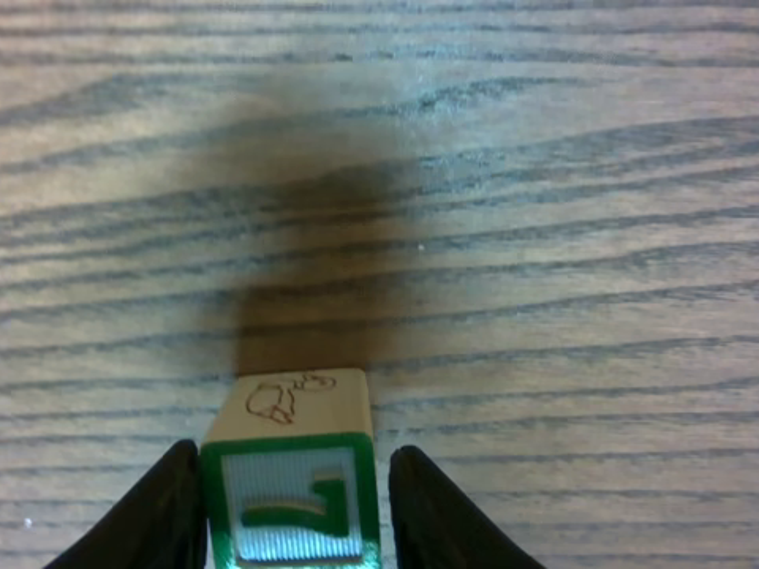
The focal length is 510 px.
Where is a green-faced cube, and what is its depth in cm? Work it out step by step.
Pixel: (288, 451)
Edges: (205, 480), (373, 466)
Size in the image = sqrt((373 - 205)**2 + (480 - 466)**2) = 169 px
Real size ~ 2.8 cm
Depth = focal length * real size / size in the image = 510 * 2.8 / 169 = 8.4 cm
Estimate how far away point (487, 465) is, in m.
0.117
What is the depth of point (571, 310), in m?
0.109
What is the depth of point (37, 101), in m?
0.108
